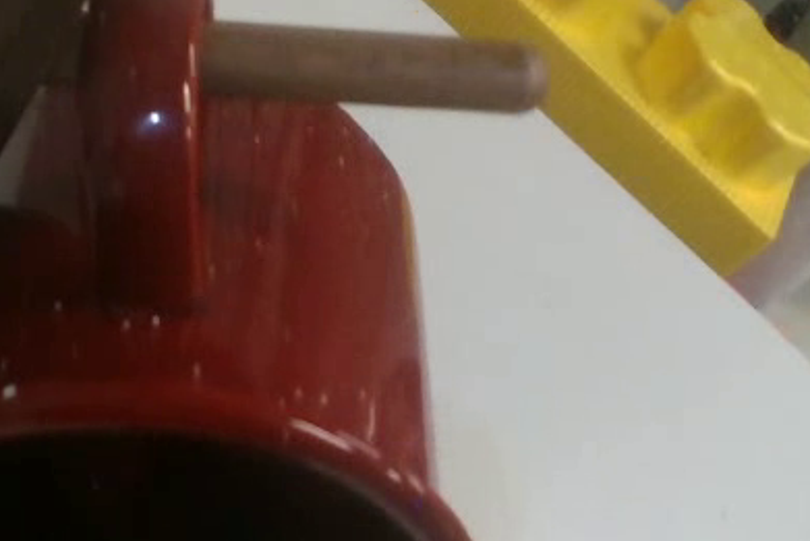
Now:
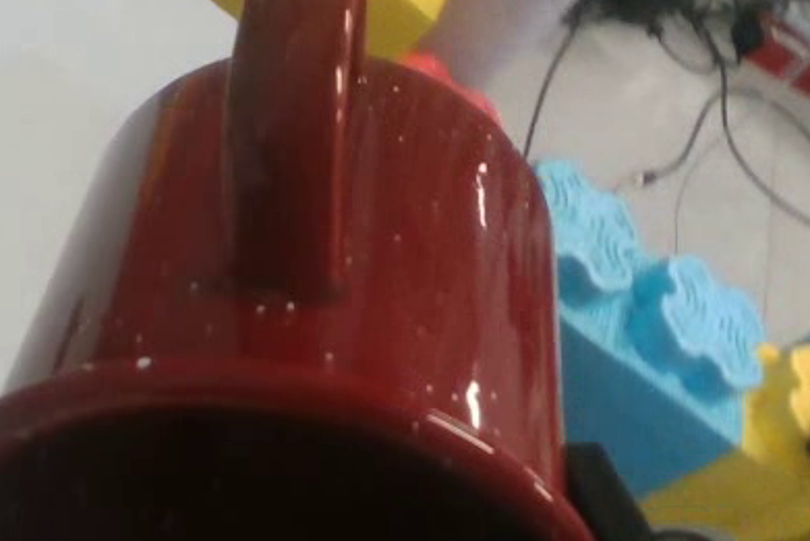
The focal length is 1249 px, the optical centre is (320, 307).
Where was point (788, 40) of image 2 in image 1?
out of view
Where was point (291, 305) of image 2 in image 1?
moved
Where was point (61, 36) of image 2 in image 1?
[468, 196]
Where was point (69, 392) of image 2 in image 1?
moved
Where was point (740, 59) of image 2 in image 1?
out of view
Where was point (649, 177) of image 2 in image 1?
out of view
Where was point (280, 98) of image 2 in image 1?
moved
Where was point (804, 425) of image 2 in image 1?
out of view
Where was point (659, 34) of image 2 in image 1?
out of view
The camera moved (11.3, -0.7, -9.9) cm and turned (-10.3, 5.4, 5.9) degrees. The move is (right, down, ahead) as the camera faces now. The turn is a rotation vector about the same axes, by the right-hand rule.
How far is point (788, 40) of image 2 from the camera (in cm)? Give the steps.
In image 1: out of view, so can't triangulate
Depth ~ 225.7 cm
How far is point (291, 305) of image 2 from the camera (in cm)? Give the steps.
In image 1: it moved, so can't triangulate
Depth ~ 13.6 cm
